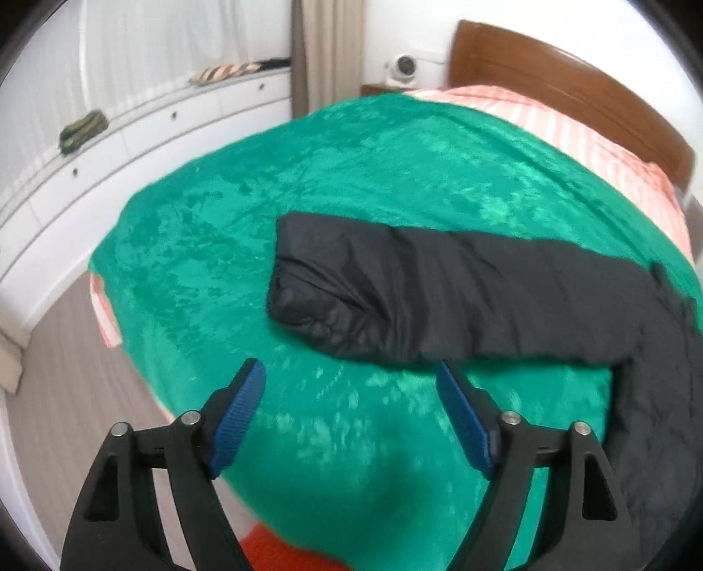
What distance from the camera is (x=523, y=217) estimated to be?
345 mm

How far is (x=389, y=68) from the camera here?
4.597 feet

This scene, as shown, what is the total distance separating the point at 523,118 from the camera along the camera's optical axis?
34.99 inches

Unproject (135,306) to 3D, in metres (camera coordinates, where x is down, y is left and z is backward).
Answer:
(0.015, 0.214, -0.208)

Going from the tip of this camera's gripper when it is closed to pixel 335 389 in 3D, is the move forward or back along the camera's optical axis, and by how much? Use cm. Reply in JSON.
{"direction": "forward", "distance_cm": 5.1}

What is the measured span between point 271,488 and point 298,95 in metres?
1.998

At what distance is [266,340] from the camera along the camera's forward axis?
0.653ft

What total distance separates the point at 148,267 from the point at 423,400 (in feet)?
0.960

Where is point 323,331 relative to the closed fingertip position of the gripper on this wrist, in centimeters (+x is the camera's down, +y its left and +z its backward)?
(-0.6, 1.9, -5.9)

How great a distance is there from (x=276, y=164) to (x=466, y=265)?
323 mm

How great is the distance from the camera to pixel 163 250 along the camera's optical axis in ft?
0.800

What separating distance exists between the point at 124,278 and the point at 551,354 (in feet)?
1.402

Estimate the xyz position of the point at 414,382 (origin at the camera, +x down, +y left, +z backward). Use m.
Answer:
(0.067, -0.046, -0.187)

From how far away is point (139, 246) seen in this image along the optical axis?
0.808 ft

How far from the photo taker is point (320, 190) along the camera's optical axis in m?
0.331

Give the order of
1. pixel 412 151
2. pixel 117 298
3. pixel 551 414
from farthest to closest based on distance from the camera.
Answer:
pixel 412 151, pixel 117 298, pixel 551 414

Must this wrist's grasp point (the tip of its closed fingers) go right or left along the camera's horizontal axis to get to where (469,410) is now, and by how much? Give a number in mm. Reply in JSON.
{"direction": "right", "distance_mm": 40}

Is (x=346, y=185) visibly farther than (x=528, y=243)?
Yes

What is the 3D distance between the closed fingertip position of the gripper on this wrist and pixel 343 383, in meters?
0.062

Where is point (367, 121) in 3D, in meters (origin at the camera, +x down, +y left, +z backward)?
(-0.415, -0.041, -0.569)

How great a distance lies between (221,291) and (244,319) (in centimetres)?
3.9

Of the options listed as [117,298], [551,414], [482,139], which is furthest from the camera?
[482,139]

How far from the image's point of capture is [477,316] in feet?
0.639

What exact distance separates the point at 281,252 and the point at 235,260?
2.75 inches

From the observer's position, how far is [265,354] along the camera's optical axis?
0.192m

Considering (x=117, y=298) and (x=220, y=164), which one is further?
(x=220, y=164)
